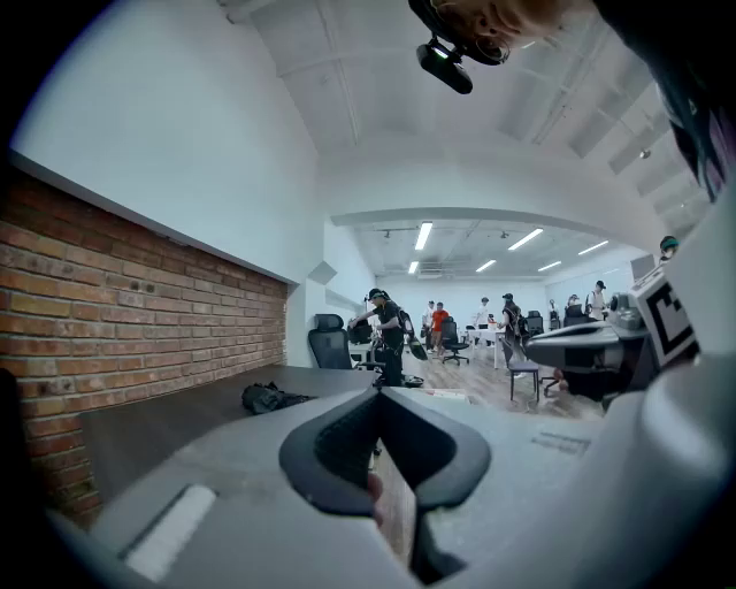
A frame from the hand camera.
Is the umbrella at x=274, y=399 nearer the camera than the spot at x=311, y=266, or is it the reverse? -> The umbrella at x=274, y=399 is closer.
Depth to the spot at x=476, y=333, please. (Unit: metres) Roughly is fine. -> I'd estimate 3.84 metres.
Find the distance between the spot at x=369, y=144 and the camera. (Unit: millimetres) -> The spot at x=369, y=144 sits about 1711 millimetres away.
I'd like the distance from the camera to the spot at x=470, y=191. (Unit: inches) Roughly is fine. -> The camera is 59 inches from the spot at x=470, y=191.
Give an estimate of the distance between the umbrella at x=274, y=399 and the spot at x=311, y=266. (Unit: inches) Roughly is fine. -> My estimate is 45 inches.
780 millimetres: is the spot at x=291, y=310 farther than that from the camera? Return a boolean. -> True
